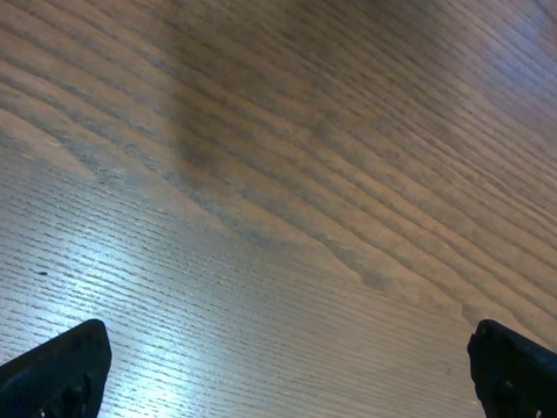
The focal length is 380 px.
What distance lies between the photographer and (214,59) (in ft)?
0.62

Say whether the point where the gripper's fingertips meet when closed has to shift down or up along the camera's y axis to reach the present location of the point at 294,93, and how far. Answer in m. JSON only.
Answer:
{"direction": "up", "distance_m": 0.096}

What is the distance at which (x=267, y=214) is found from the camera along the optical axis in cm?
21.2

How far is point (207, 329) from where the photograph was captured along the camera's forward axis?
0.22m

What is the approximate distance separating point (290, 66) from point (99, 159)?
10.9cm

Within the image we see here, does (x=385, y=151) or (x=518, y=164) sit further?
(x=518, y=164)

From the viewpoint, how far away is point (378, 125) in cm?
21.6

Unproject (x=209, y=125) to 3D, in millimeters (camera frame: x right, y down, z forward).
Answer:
(-36, -43, 196)

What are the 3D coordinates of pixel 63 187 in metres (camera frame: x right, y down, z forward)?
(-0.106, -0.011, 0.187)

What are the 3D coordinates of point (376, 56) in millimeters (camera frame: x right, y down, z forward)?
(55, -85, 208)

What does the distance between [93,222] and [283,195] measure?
10.0cm

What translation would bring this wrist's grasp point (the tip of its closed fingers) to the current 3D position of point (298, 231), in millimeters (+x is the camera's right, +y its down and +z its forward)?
(11, -21, 123)

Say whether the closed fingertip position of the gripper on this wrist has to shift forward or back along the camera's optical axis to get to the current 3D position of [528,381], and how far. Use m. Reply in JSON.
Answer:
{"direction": "back", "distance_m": 0.026}

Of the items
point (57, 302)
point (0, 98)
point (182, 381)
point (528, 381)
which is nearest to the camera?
point (528, 381)

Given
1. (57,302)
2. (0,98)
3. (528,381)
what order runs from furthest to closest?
(57,302), (0,98), (528,381)

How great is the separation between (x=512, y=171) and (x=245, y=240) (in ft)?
0.59

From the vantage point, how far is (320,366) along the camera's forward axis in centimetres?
23.8

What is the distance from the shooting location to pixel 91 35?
6.98 inches

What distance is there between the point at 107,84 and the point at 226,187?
7.6 centimetres

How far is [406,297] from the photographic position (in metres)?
0.24

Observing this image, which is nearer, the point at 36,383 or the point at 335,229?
the point at 36,383

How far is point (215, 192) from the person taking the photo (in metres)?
0.20

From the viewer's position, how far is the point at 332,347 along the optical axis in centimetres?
23.7

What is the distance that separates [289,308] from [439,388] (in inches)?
5.19

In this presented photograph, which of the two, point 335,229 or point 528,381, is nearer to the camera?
point 528,381

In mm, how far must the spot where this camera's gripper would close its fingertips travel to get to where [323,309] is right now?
141

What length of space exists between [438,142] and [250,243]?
12.8cm
